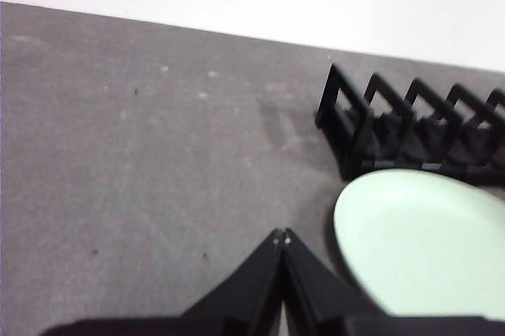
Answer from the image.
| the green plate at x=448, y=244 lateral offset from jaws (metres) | right by 0.14 |
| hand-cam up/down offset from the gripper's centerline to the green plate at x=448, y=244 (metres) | down by 0.12 |
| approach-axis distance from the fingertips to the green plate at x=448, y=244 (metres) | 0.18 |
